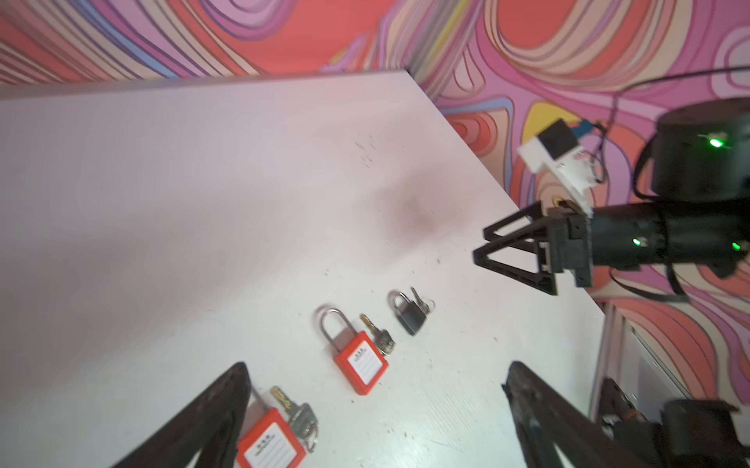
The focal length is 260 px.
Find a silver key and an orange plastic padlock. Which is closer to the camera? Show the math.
Silver key: pixel (303, 421), depth ≈ 24.2 cm
Orange plastic padlock: pixel (360, 361), depth ≈ 27.2 cm
Compare the depths: 24.2 < 27.2
Answer: silver key
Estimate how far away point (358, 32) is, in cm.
52.5
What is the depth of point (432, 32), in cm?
63.9
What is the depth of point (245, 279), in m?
0.276
